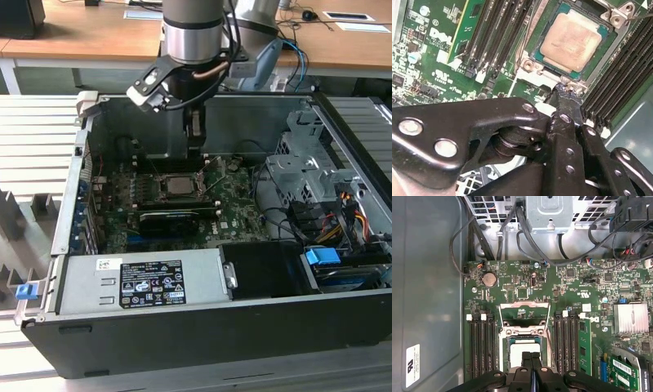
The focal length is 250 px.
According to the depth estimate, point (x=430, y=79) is 25.1 cm from the camera.
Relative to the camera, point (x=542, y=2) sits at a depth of 20.3 cm.
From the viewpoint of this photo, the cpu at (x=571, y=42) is 20.9 cm away.
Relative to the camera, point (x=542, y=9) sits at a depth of 20.5 cm.
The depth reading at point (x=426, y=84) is 25.4 cm.
